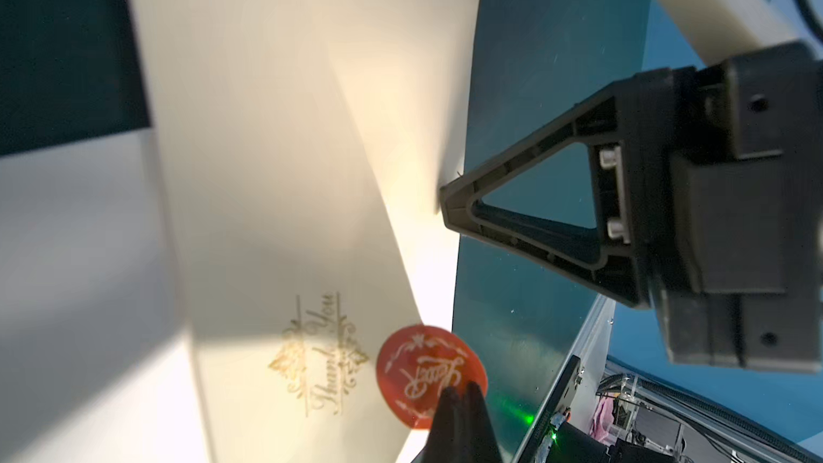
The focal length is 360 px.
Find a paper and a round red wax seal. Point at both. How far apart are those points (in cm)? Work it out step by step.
Paper: pixel (303, 5), depth ≈ 9.0 cm
Round red wax seal: pixel (426, 360), depth ≈ 10.2 cm
Offset in the image plane ≈ 9.3 cm
Depth offset = 10.2 − 9.0 = 1.2 cm
Straight-line distance = √(offset in the image plane² + depth offset²) = √(9.3² + 1.2²) = 9.4 cm
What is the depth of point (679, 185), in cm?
9.0
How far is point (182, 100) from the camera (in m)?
0.075
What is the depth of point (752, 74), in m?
0.077
